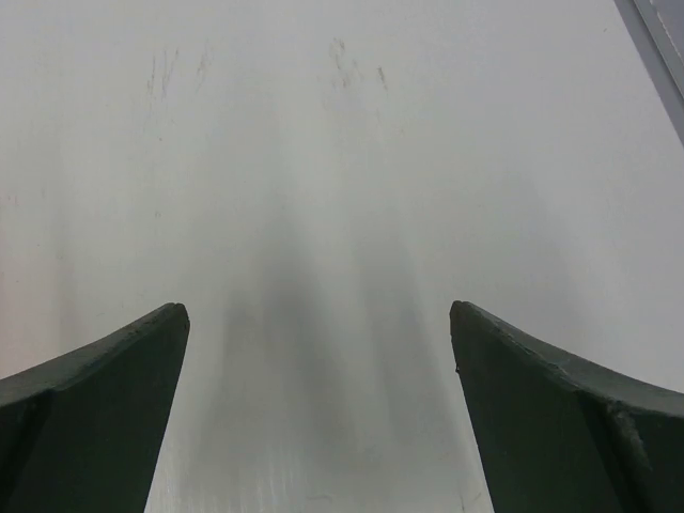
Input: Taking 400 millimetres as the threshold, is the spot at column 155, row 40 beyond it from the camera? (Y/N)
Output: N
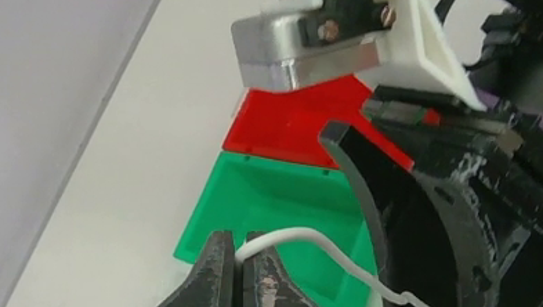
Input: Taking 1400 millimetres as the threshold, is the spot at column 178, row 141 beyond it from the camera? (Y/N)
Output: N
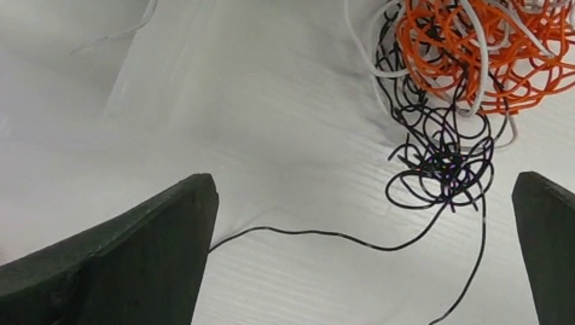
Input: Taking 100 millimetres as the threshold, is the spot at column 406, row 19 beyond it from the camera? (Y/N)
Output: Y
